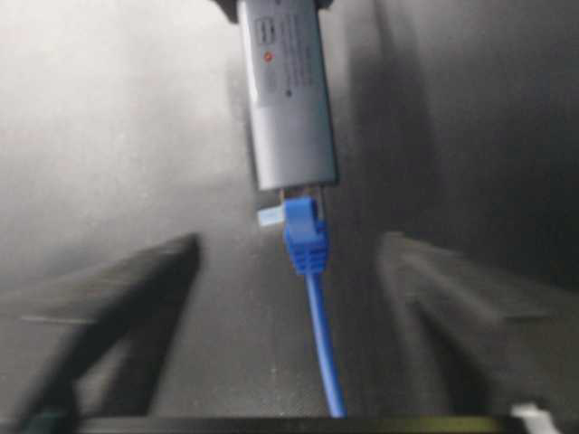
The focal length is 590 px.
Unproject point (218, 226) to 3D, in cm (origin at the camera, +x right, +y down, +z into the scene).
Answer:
(-2.7, 0.1, 23.3)

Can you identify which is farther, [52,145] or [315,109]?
[52,145]

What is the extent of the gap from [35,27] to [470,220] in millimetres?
207

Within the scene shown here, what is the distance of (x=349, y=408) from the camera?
215 mm

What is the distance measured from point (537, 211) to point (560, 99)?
0.044 m

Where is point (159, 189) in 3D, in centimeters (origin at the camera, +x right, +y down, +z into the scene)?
(-5.2, -1.5, 24.1)

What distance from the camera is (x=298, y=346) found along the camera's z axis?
219mm

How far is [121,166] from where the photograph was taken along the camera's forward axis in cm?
24.5

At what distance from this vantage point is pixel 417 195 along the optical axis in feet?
0.726

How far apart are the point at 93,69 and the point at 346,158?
11.9cm

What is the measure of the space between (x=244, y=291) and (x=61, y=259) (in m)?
0.079

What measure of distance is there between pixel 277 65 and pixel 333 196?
0.063m

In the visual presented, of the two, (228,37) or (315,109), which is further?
(228,37)

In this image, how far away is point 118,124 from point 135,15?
0.164ft

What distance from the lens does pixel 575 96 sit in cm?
21.9

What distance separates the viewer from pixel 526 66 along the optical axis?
224 millimetres

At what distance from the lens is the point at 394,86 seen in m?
0.232

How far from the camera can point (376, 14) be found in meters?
0.239

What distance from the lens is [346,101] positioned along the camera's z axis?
9.22 inches

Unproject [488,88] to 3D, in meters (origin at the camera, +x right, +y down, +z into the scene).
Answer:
(0.077, -0.052, 0.225)
